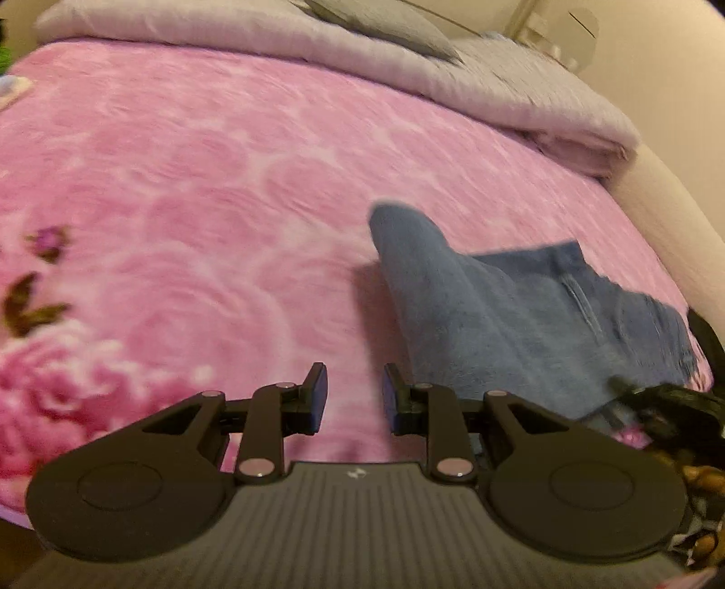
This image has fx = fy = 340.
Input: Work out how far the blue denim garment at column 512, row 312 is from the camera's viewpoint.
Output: 279 millimetres
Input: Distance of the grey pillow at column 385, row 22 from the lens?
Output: 637 millimetres
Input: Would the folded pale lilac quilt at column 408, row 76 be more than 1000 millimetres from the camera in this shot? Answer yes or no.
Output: no
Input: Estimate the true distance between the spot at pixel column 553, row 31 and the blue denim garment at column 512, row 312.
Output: 2180 millimetres
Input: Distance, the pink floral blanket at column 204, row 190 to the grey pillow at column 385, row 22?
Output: 697 millimetres
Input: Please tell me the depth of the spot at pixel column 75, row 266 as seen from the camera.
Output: 187 millimetres
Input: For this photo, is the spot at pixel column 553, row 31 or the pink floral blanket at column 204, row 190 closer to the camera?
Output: the pink floral blanket at column 204, row 190
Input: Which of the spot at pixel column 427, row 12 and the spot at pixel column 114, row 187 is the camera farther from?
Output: the spot at pixel column 427, row 12
